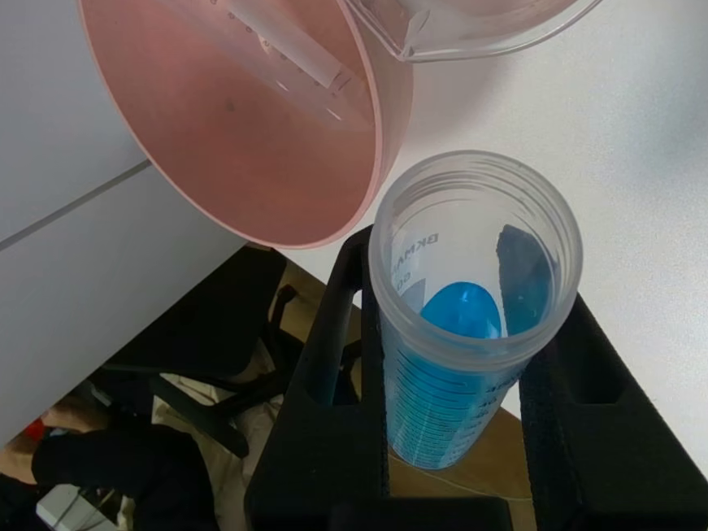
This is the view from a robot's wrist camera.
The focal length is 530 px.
Q: From where the camera is, is the pink bowl at (236, 135) the more distant one compared to pixel (274, 458)?
A: Yes
Q: Where along the depth axis is pixel (605, 418), counting from the camera? Reply in plain English.
A: The depth is 7.2 centimetres.
Q: I want the one farther from the camera, pixel (196, 438) or pixel (386, 41). Reply in plain English.
A: Pixel (196, 438), it's more distant.
Q: Pixel (267, 427) or pixel (389, 38): which one is farther away from the camera? Reply in plain English.
A: Pixel (267, 427), I'd say.
Q: Quick one: depth of pixel (324, 132)? Reply in plain English.
A: About 27.5 centimetres from the camera.
Q: Tell me the distance between the pink bowl at (236, 135) and pixel (274, 458). Reply in plain English.
A: My estimate is 23.3 centimetres.
